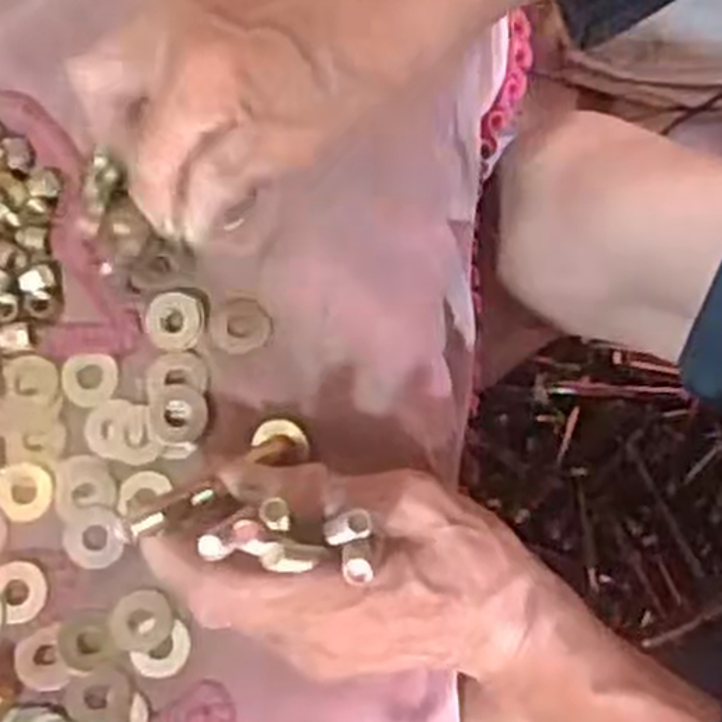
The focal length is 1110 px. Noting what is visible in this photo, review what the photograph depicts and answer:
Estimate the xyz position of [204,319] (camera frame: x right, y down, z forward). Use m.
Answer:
(-0.064, -0.017, 0.479)

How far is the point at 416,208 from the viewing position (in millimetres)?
484

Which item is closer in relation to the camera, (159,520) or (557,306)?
(159,520)

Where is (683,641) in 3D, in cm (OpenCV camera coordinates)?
(20.4, 17.8, 67.7)

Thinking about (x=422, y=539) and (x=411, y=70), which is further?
(x=411, y=70)

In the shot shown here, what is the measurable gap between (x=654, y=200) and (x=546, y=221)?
0.058 m

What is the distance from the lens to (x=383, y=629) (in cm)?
38.2

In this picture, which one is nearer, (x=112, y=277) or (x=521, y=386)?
(x=112, y=277)

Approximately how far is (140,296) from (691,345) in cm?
30.4

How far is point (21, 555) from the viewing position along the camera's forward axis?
1.524 feet

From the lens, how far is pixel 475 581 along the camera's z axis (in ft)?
1.290

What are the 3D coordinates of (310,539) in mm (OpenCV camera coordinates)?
(-17, 64, 399)

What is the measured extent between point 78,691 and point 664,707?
0.226m

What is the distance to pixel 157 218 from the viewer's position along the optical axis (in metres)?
0.465

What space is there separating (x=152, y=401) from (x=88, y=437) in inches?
1.20

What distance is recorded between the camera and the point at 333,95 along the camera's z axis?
43.5 cm

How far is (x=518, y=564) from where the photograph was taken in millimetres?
400

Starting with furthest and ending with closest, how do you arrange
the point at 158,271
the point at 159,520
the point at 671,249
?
the point at 671,249
the point at 158,271
the point at 159,520

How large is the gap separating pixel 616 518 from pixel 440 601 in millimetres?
355

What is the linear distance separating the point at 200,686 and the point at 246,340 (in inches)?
5.56

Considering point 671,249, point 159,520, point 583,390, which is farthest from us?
point 583,390

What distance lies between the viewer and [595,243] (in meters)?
0.583

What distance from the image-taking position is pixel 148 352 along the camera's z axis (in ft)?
1.564
